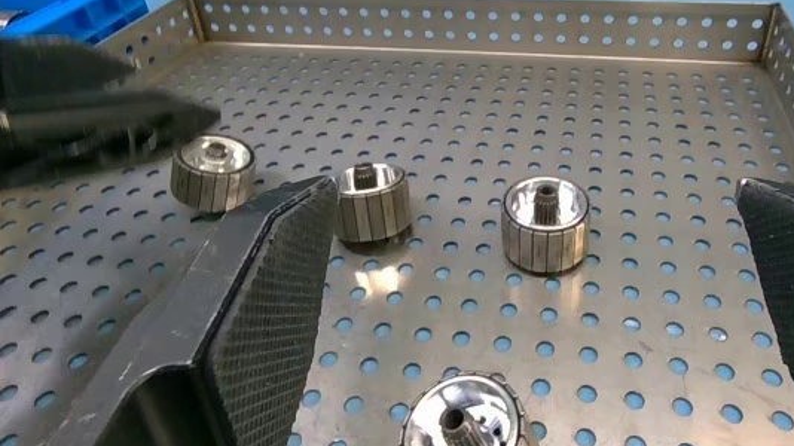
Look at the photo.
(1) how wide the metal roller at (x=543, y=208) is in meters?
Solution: 0.033 metres
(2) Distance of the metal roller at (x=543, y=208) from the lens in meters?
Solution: 0.226 metres
